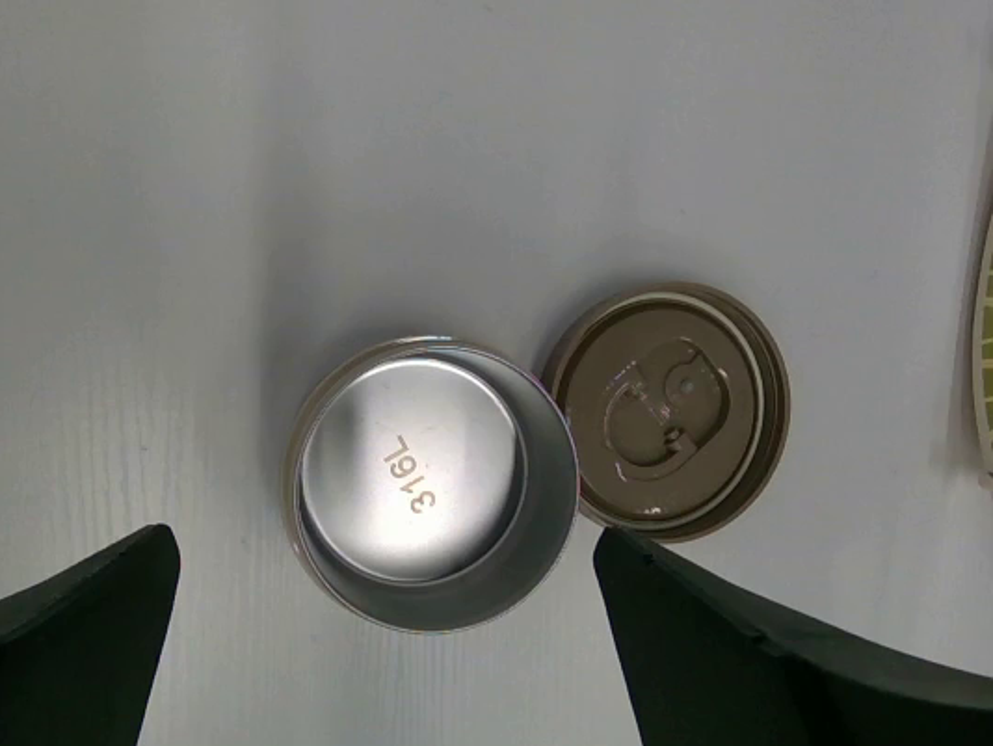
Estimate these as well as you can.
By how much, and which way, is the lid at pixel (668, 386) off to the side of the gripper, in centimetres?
12.2 centimetres right

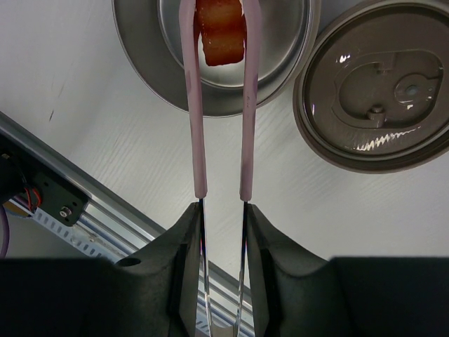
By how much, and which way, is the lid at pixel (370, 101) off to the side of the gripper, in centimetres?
10.2 centimetres right

